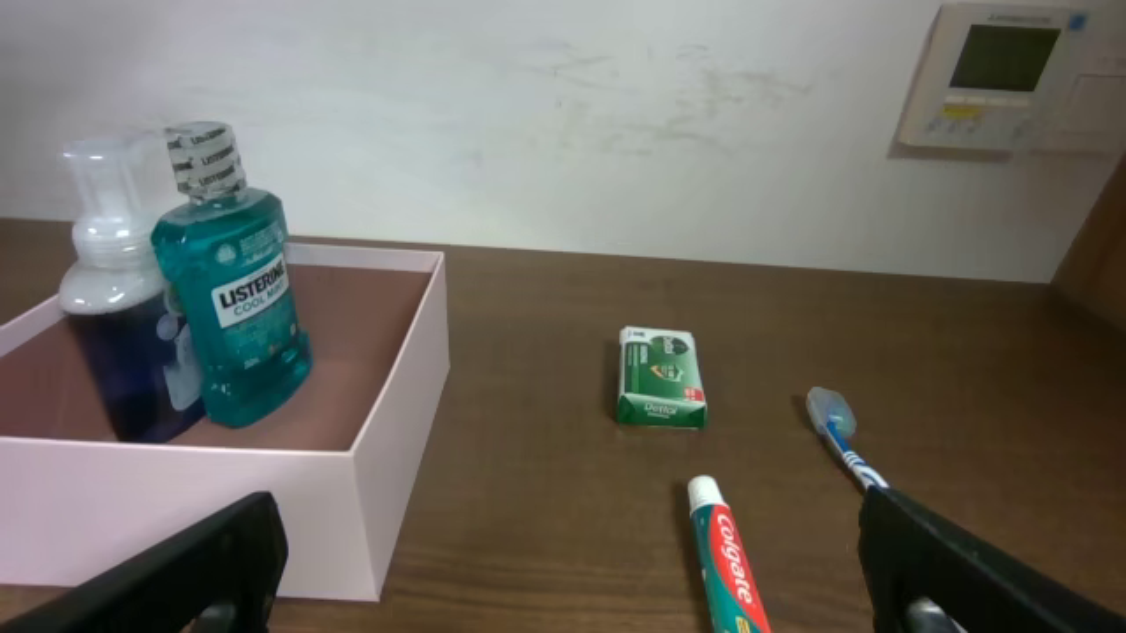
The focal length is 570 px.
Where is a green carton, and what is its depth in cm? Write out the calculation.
Position in the image: (662, 401)
Endpoints: (620, 376), (699, 378)
Span in pixels = √((699 − 620)² + (378 − 376)²) = 79 px
Physical span ≈ 5.3 cm
Depth = focal length × physical span ÷ span in pixels = 570 × 5.3 ÷ 79 = 38.2 cm
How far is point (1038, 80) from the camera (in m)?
0.544
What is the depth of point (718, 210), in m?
0.606
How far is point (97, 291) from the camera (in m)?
0.292
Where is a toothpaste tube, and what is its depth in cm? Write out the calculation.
Position in the image: (713, 538)
Endpoints: (701, 564), (743, 551)
Span in pixels = √((743 − 701)² + (564 − 551)²) = 44 px
Physical span ≈ 2.1 cm
Depth = focal length × physical span ÷ span in pixels = 570 × 2.1 ÷ 44 = 27.2 cm
